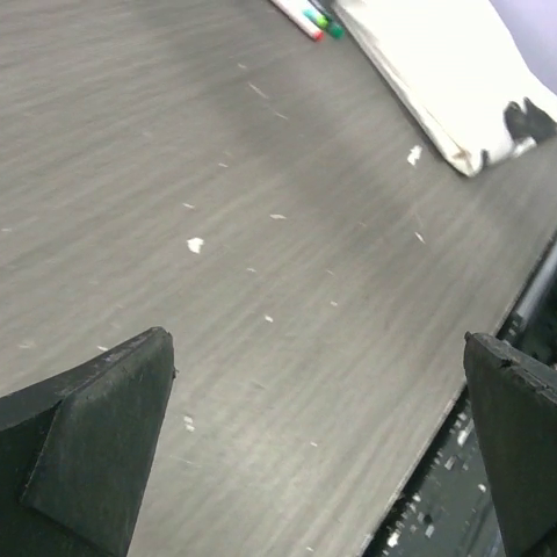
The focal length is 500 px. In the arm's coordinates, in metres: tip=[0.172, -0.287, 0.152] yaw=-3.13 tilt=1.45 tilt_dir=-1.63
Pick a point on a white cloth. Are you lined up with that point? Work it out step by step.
White cloth: pixel (436, 43)
Where the gripper would land if lowered vertically: (194, 444)
Offset right in the picture ≈ 0.177 m
Offset up in the picture ≈ 0.402 m
Picture right, in the arm's axes = (cos(yaw), sin(yaw)) = (cos(-3.13), sin(-3.13)) = (-1.000, -0.012)
Picture up, in the arm's axes = (-sin(yaw), cos(yaw)) = (0.012, -1.000)
Move = offset right × picture right + offset up × picture up = 0.177 × (-1.000, -0.012) + 0.402 × (0.012, -1.000) = (-0.172, -0.404) m
Goal = tip + move = (0.172, -0.287) + (-0.172, -0.404) = (0.000, -0.691) m
Length of the move = √((-0.172)² + (-0.404)²) = 0.439 m
Lined up (within 0.02 m)? 0.439 ≥ 0.02, so no
